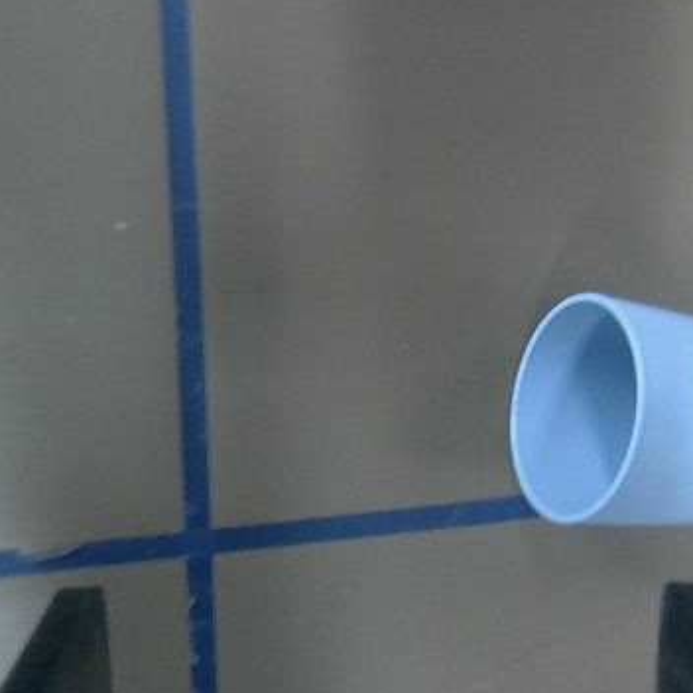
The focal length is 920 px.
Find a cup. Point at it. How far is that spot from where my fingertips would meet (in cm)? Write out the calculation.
Where the fingertips would meet: pixel (381, 608), depth ≈ 15.9 cm
Cup: pixel (656, 416), depth ≈ 28.0 cm
Ahead = object depth - fingertip depth = 28.0 - 15.9 = 12.1 cm
Right of the fingertips ≈ 9.2 cm
Down from the fingertips ≈ -2.9 cm
Straight-line distance = √(ahead² + right² + down²) = √(12.1² + 9.2² + (-2.9)²) = 15.5 cm
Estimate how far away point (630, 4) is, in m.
0.340
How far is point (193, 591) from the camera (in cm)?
34.4
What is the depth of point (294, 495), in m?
0.346
